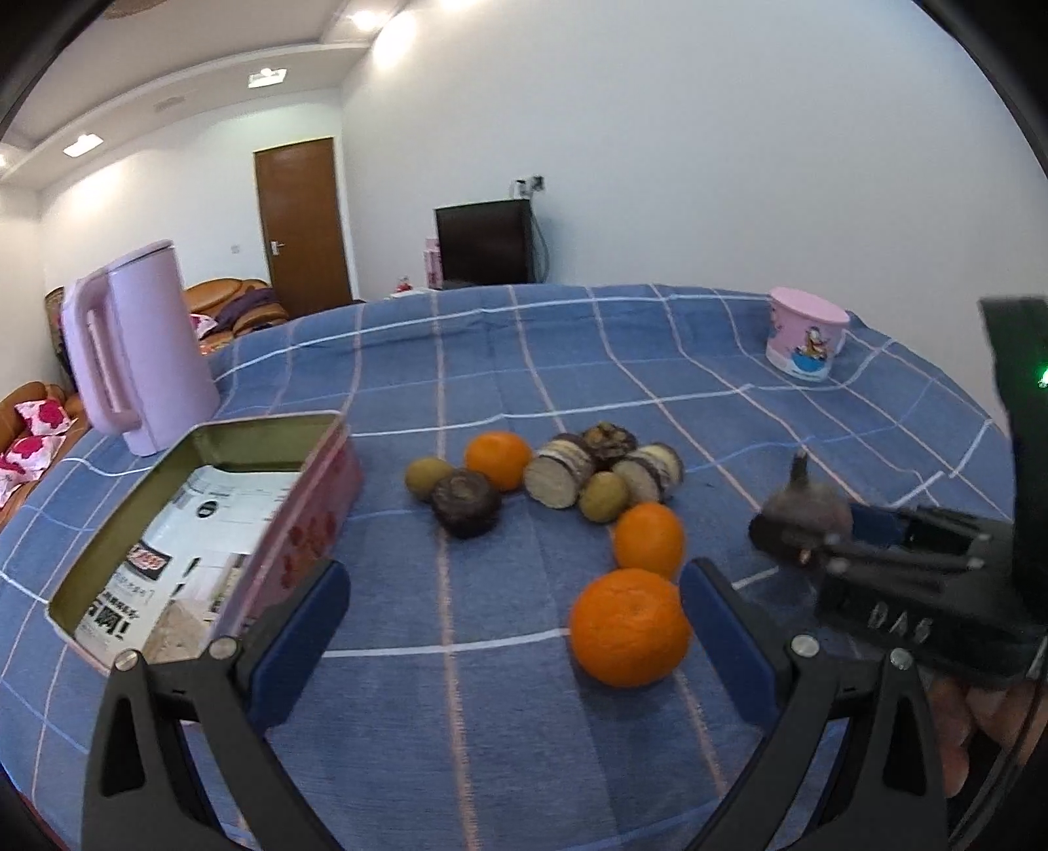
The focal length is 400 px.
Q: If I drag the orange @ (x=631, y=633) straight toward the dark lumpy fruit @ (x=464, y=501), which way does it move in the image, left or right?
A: left
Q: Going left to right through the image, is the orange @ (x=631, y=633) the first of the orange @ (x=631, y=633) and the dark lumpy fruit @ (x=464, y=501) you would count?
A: no
